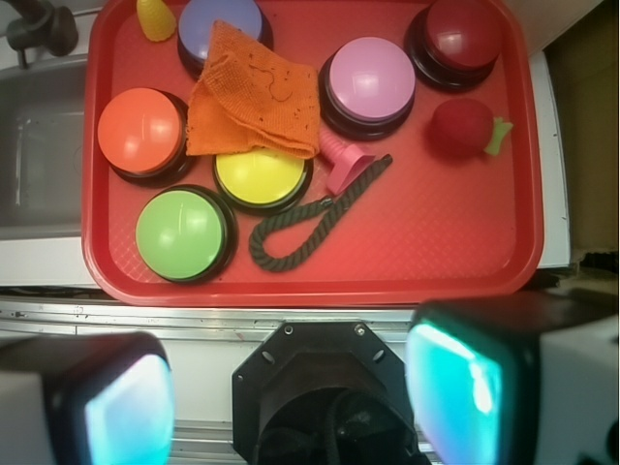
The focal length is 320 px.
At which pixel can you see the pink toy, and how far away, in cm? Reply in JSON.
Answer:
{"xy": [344, 167], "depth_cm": 24.7}

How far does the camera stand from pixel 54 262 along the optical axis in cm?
28.2

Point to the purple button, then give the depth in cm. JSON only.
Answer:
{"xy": [201, 21], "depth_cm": 25.6}

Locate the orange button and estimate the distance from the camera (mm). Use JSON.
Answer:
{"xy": [140, 131], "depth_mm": 250}

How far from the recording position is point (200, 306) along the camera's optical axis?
275 mm

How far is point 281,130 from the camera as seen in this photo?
8.87 inches

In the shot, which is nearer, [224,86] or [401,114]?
[224,86]

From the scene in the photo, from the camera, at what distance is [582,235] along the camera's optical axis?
0.291 metres

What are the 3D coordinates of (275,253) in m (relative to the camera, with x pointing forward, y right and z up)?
(0.281, -0.017, -0.014)

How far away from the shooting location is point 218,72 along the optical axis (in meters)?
0.197

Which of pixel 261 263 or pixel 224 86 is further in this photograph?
pixel 261 263

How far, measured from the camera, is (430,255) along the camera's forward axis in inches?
11.25

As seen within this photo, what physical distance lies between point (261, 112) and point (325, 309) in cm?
16.8

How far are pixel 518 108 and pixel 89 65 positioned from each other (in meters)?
0.399

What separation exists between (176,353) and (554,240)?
0.376m

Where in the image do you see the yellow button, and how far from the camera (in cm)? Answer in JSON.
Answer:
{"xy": [262, 176], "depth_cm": 24.9}

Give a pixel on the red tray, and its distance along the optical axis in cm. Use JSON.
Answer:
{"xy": [455, 242], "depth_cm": 28.7}

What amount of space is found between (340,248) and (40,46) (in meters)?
0.362

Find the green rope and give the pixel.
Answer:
(324, 227)

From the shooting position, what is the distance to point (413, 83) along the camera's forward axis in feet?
0.839

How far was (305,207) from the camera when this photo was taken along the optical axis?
27.4 centimetres

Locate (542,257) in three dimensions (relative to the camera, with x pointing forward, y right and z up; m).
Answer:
(0.297, 0.243, -0.020)
